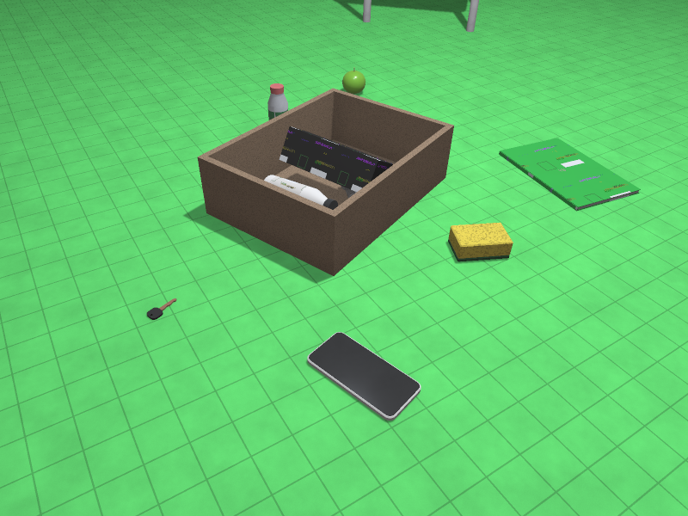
[request] Say which is nearer to the lens: the book seen at (568, 174) or pixel (11, 504). Tell me briefly.
[reply] That's pixel (11, 504).
[request] depth of the box seen at (331, 159)
Give it in cm. A rough figure will do. Tell me briefly.
[reply] The camera is 99 centimeters from the box seen at (331, 159).
[request] Depth estimate for the key seen at (158, 311), please. Give it in cm. A rough figure will do. Tell me briefly.
[reply] I'd estimate 82 centimeters.
[request] How far away does the phone seen at (365, 375) sit from the point where this was shot in cm? A rough figure will do. Tell me briefly.
[reply] It's roughly 73 centimeters from the lens.
[request] camera to pixel (4, 143) distance pls
Give it in cm. A rough figure will do. Tell me briefly.
[reply] About 123 centimeters from the camera.
[request] How far off is pixel (301, 116) from whoever took this picture in cm? A rough figure will do. Tell me briefly.
[reply] Looks like 114 centimeters.
